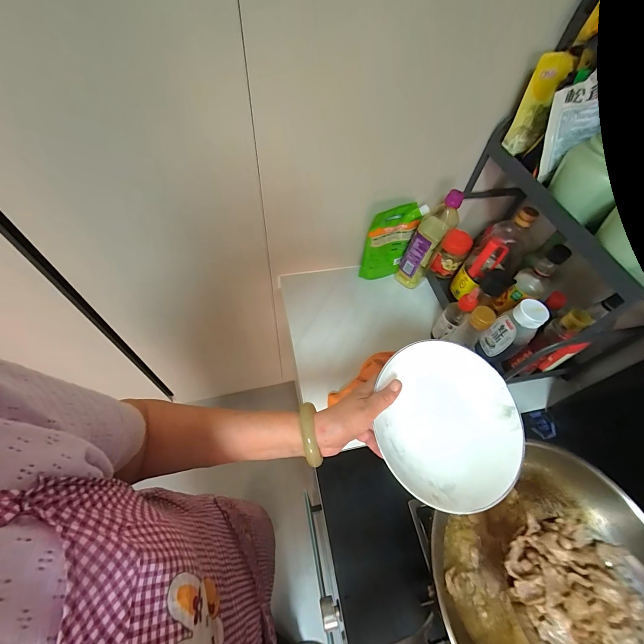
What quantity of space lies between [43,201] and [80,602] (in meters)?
0.56

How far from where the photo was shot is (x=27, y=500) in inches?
6.50

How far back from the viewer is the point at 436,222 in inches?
26.78

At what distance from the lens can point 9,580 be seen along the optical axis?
142 mm

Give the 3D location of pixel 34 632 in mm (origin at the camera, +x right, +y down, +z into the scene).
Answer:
(-131, 142, 141)

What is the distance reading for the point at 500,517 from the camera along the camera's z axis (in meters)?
0.46

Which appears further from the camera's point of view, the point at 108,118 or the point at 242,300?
the point at 242,300

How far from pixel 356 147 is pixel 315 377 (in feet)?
1.47

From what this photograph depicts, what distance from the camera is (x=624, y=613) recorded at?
31.6cm

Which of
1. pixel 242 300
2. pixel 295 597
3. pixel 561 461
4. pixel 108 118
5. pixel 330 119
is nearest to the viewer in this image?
pixel 108 118

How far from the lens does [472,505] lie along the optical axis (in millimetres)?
355

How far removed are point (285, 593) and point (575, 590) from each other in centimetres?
102.7

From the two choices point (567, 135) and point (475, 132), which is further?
point (475, 132)

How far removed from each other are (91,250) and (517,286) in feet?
2.71

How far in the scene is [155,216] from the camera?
1.721 ft

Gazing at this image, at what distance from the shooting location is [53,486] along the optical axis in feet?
0.59

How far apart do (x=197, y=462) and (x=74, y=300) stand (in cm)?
56.1

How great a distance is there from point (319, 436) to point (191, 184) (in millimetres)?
395

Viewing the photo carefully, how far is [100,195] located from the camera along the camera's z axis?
46.7 cm

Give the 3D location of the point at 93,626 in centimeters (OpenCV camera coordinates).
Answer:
(-11.7, 15.7, 15.9)

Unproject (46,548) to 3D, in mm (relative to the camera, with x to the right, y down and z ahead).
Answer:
(-142, 116, 159)

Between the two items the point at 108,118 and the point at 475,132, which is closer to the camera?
the point at 108,118

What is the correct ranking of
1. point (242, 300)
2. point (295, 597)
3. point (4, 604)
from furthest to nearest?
point (295, 597)
point (242, 300)
point (4, 604)
